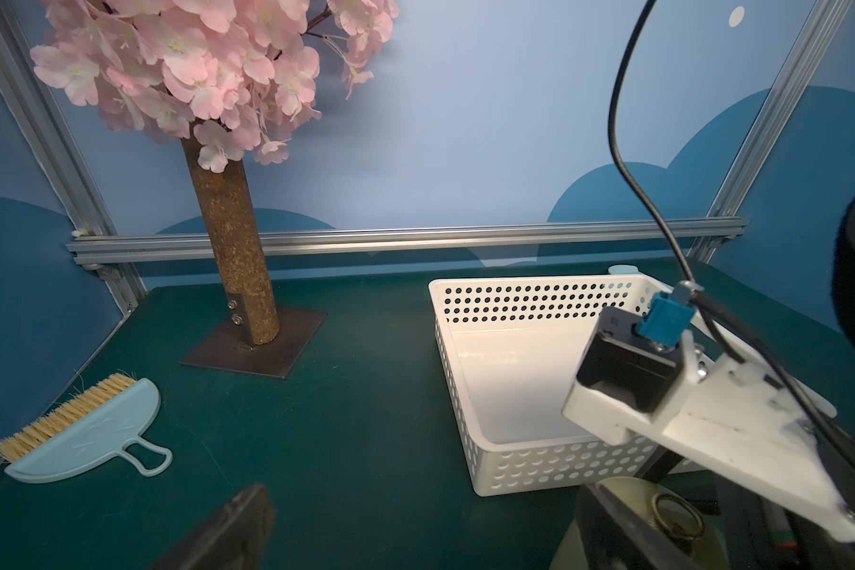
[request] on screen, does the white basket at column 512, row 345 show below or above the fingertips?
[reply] above
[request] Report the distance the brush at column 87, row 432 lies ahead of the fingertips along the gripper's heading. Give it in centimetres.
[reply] 17 centimetres
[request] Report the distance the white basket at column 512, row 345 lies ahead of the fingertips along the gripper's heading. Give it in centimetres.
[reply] 31 centimetres
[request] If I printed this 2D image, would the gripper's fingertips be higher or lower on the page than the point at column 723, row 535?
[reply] higher
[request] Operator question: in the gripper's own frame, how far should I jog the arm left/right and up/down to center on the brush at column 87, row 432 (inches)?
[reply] left 13 inches, down 6 inches
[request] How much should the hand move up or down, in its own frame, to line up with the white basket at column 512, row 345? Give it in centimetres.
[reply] down 15 centimetres
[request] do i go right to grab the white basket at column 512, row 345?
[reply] yes
